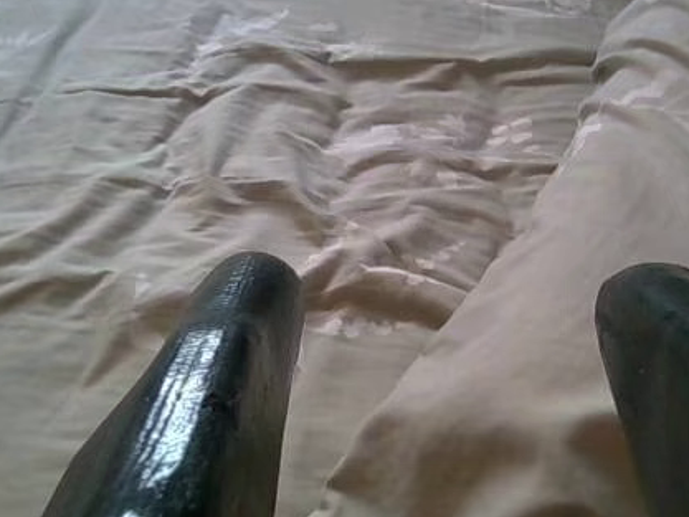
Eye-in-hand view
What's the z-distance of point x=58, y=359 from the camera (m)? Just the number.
0.45
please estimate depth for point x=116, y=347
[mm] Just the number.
451
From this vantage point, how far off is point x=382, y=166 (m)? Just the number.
0.58
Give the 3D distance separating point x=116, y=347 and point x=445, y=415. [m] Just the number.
0.24
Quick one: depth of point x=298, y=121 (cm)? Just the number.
62
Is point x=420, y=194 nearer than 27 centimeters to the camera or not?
No
